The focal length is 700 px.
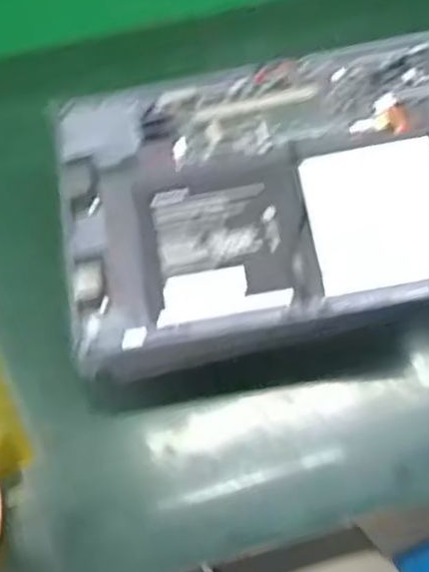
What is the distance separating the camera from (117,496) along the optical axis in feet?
1.47

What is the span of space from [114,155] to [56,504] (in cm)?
22.4

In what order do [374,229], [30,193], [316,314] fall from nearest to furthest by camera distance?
[316,314]
[374,229]
[30,193]

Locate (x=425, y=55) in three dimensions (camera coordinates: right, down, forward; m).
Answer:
(0.128, -0.139, 0.440)

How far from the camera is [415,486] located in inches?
17.82

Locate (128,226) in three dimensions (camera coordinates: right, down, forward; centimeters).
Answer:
(-5.0, -3.5, 41.0)

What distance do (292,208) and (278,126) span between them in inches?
2.20

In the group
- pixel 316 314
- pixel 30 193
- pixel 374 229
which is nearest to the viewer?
pixel 316 314

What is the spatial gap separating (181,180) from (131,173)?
3.1 cm

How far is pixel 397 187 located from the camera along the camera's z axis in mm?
419

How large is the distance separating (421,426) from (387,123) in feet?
0.64

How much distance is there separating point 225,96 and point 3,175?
0.595ft

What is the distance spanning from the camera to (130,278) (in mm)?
398

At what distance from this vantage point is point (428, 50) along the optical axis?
440 millimetres

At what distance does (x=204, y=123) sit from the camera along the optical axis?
0.43 m

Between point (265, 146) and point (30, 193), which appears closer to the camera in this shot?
point (265, 146)

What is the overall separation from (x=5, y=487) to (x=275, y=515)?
175 millimetres

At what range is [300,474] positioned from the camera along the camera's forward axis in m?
0.45

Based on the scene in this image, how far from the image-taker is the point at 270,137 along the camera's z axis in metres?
0.42

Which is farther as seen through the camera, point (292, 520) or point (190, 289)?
point (292, 520)

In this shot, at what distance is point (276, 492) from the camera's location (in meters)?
0.44

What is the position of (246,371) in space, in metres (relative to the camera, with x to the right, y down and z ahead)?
(0.024, 0.064, 0.524)

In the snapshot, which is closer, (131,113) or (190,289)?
(190,289)
